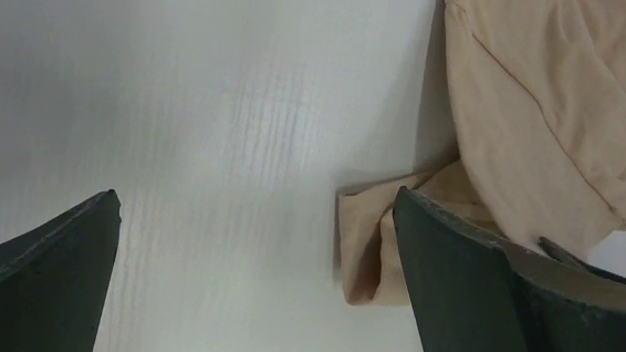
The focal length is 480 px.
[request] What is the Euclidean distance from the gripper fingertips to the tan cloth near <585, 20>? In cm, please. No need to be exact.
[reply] 30 cm.
